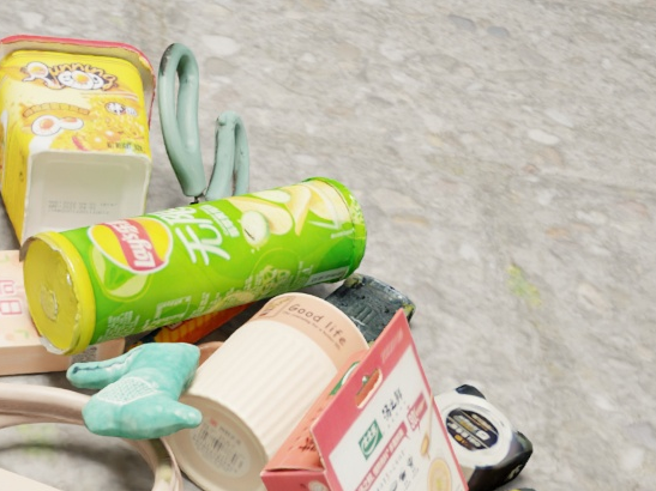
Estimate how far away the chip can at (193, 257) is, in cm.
67.6
